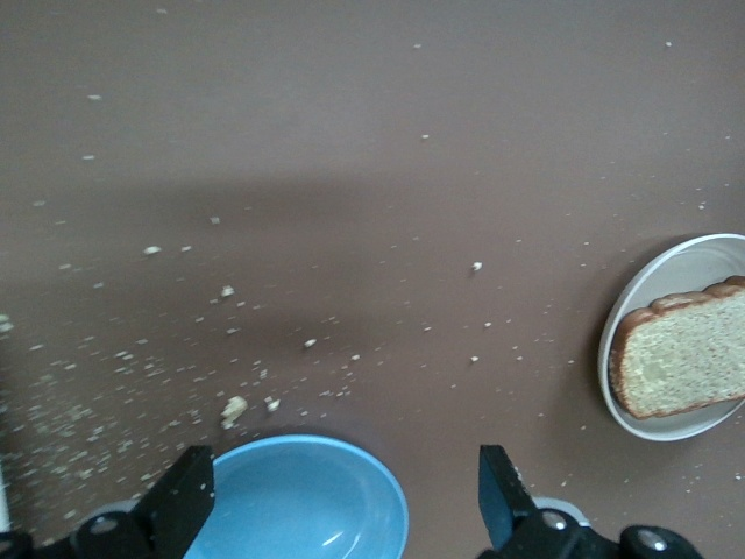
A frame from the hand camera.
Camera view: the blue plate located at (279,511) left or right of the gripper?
Left.
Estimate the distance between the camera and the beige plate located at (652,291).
About 39.1 centimeters.
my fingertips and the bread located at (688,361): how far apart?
About 37.0 centimeters.
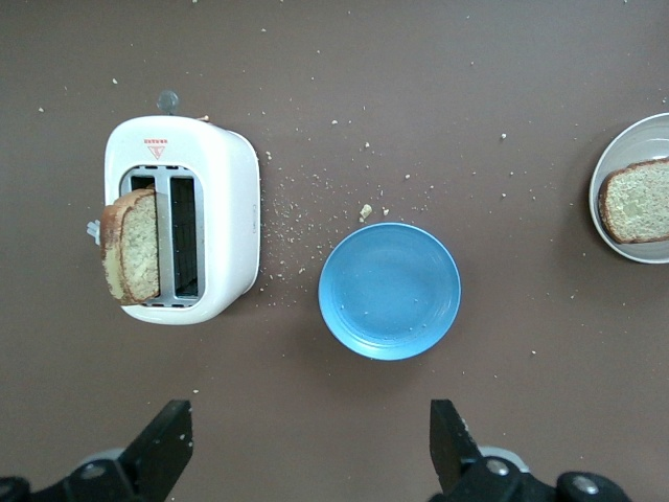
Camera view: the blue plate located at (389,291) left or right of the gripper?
Right.
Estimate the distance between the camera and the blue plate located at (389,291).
About 58.4 centimeters.
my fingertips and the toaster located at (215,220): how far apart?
About 29.5 centimeters.
